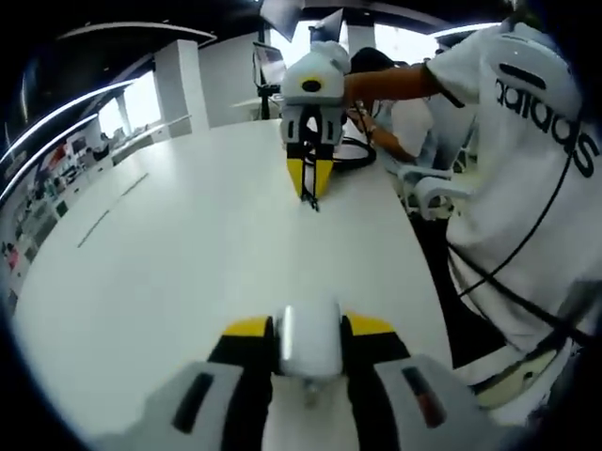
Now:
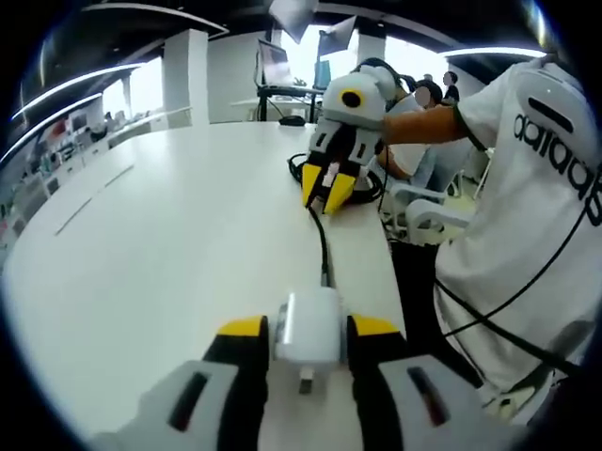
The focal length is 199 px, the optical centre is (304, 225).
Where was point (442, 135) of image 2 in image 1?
moved
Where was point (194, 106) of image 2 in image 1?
[192, 114]
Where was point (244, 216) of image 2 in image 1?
[272, 202]
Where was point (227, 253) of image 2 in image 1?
[263, 233]
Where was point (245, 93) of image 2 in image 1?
[245, 95]
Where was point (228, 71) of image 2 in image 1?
[222, 76]
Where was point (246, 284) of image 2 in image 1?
[286, 255]
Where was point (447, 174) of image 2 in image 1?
[451, 152]
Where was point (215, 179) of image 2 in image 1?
[237, 175]
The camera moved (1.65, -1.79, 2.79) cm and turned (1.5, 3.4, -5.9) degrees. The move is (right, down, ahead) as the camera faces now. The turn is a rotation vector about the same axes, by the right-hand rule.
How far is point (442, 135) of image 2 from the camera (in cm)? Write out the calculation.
Same point in image 1: it moved, so can't triangulate
Depth ~ 29.7 cm
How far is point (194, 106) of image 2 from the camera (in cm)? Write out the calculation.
Same point in image 1: (192, 114)
Lens distortion: too large to triangulate
Depth ~ 309.5 cm
